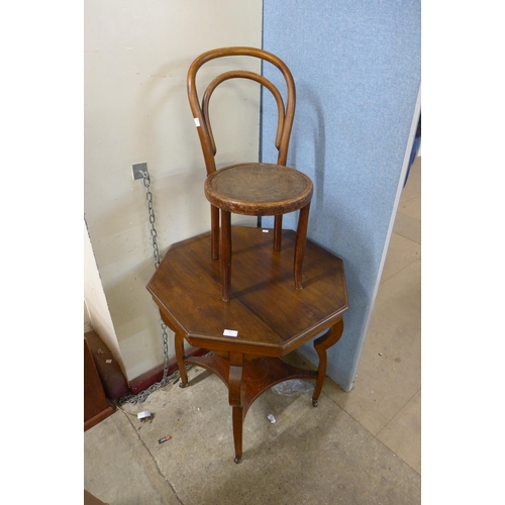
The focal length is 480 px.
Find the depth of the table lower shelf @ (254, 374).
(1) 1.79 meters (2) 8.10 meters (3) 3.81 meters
1
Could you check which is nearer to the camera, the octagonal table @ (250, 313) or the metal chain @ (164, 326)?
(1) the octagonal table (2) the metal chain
1
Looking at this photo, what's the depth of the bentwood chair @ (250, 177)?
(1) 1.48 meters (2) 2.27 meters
1
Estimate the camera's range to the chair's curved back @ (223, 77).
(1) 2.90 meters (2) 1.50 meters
2
